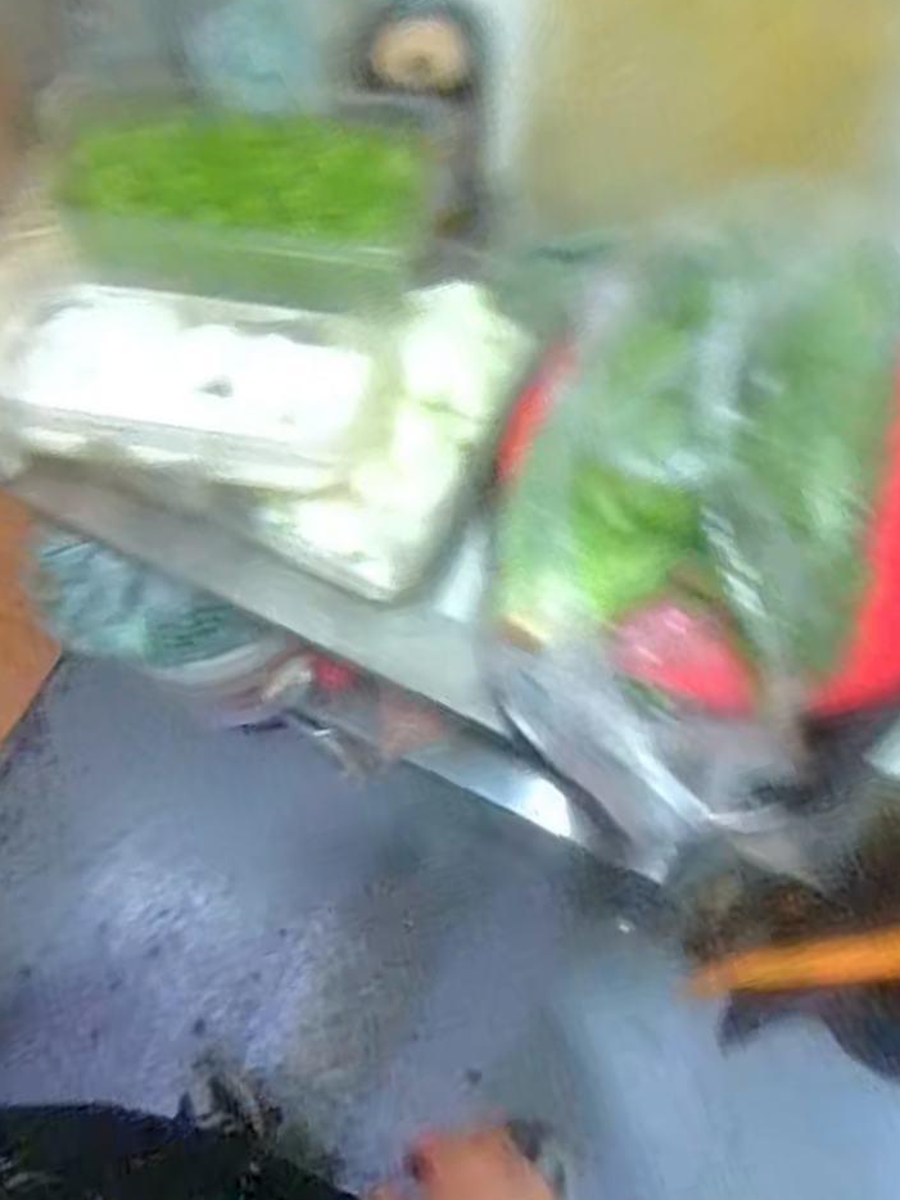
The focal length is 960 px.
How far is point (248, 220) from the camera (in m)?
0.771
